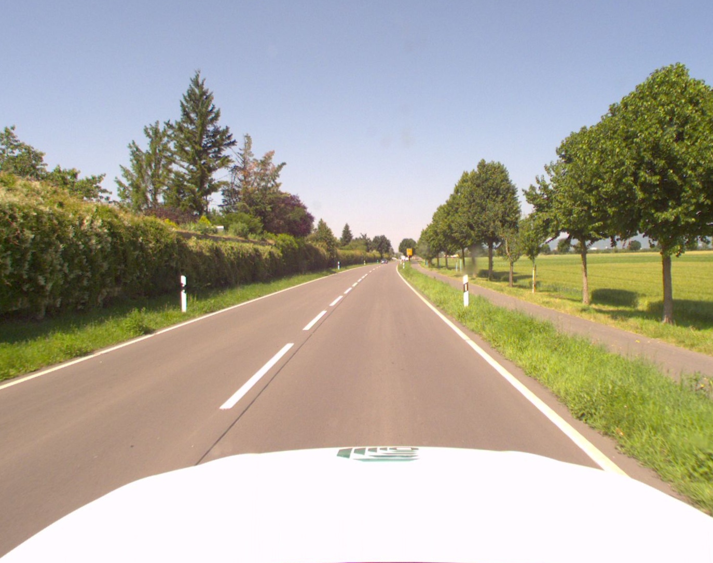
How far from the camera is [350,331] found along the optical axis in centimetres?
1081

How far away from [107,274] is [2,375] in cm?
712

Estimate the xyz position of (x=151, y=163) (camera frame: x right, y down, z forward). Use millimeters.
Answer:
(-16845, -9664, 41643)

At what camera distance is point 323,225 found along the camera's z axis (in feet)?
227

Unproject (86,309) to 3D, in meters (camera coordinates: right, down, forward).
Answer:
(-6.74, 0.68, 12.87)

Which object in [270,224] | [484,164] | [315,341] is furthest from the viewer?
[484,164]

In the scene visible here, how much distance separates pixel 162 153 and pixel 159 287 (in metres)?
29.0

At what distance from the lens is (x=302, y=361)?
7.64 m

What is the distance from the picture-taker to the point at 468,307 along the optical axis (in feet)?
43.3

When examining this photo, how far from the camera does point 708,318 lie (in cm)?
1889

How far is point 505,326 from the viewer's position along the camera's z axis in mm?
9043

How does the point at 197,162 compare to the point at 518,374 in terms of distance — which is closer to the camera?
the point at 518,374

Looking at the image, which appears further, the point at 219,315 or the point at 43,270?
the point at 219,315

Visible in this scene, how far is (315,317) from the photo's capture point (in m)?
13.3

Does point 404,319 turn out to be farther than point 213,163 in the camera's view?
No

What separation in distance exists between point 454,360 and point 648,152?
36.8ft

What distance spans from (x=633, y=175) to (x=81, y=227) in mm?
16287

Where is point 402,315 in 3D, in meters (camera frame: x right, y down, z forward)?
(1.28, 0.89, 13.61)

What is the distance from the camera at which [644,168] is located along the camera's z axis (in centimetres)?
1469

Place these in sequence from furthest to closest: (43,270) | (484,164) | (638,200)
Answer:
(484,164), (638,200), (43,270)

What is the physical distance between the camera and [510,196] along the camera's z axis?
4494 cm

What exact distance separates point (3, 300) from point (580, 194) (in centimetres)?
1640

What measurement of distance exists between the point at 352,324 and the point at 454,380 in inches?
225
